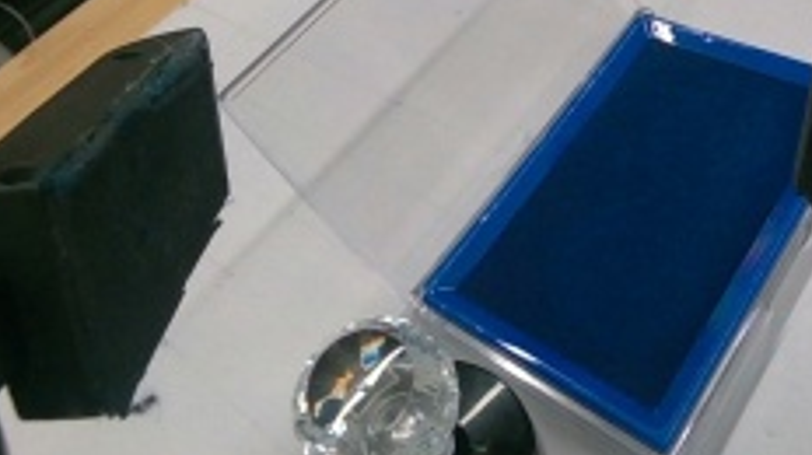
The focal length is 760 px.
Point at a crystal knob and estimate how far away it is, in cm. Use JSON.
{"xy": [376, 386], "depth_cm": 15.2}
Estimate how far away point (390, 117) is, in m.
0.221
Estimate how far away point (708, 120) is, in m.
0.242
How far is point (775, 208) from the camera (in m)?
0.217
